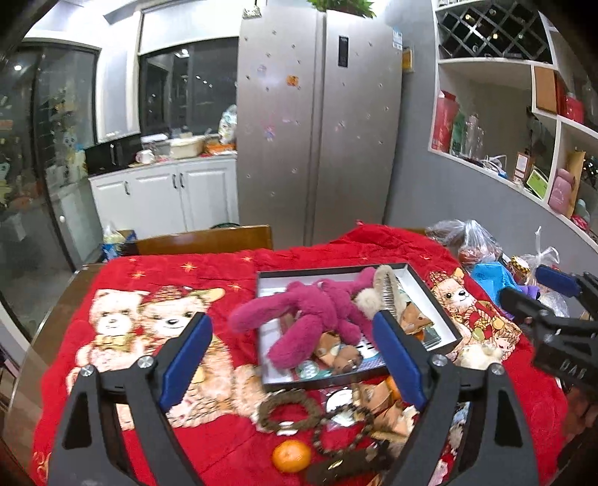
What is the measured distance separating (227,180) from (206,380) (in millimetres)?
1491

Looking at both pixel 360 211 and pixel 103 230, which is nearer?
pixel 360 211

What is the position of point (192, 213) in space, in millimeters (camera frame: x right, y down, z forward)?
(-772, -282, 1634)

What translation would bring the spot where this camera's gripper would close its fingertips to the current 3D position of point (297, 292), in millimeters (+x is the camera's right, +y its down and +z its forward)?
(6, 25, 197)

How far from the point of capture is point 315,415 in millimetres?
217

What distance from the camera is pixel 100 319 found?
0.992 feet

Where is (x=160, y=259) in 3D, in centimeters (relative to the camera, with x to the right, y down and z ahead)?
(-31.3, 2.2, 47.7)

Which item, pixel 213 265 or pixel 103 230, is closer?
pixel 213 265

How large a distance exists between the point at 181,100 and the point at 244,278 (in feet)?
6.439

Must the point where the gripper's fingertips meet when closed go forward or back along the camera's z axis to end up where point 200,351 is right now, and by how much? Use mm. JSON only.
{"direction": "back", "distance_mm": 37}

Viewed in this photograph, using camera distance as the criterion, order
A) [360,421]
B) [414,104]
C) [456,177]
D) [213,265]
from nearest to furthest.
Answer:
[360,421], [213,265], [456,177], [414,104]

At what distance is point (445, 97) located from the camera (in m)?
0.741

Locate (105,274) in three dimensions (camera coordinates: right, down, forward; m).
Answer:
(-0.437, 0.057, 0.403)

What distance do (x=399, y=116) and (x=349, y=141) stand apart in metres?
0.405

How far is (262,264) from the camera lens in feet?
1.565

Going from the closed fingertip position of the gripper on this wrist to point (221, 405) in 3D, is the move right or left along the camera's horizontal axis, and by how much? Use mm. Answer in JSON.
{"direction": "left", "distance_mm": 90}

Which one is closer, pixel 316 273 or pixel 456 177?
pixel 316 273

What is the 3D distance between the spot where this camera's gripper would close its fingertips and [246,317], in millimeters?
161

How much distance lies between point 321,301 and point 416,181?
110.1cm

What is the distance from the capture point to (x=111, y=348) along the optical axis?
10.37 inches

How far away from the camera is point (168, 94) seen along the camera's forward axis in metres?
1.467

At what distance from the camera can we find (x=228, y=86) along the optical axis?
153.4 cm

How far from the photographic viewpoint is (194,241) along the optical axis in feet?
1.922

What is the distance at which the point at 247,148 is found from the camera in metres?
1.083

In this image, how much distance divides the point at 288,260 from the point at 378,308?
234 mm

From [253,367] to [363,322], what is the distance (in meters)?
0.176

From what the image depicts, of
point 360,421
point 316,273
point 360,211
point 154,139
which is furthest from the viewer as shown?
point 154,139
